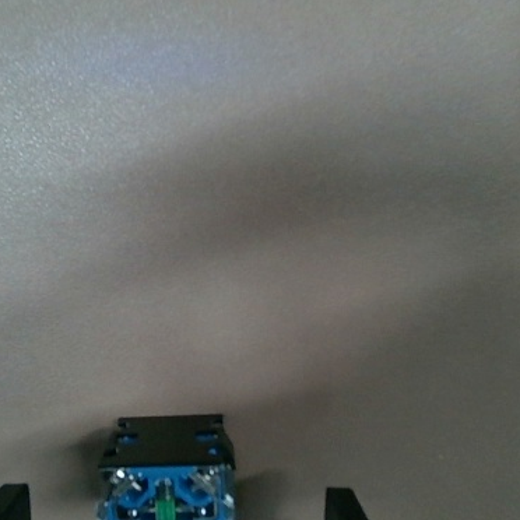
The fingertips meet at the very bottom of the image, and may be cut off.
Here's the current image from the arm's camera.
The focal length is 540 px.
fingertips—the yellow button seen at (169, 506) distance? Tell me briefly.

About 2.8 centimetres.

